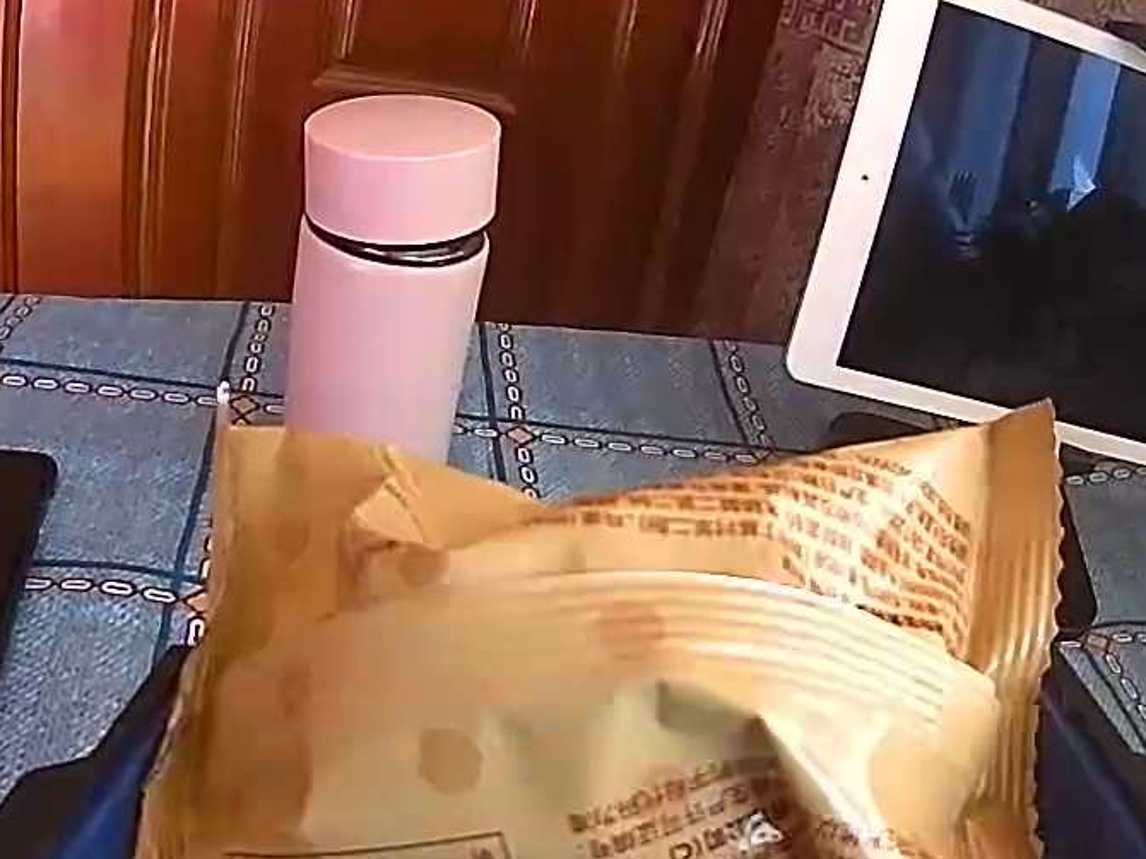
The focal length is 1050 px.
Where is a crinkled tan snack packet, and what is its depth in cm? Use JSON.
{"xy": [628, 764], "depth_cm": 8.1}
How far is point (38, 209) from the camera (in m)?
0.900
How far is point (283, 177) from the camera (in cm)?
93.1
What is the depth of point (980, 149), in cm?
37.6
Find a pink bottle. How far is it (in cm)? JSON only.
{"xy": [401, 177], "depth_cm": 30.7}
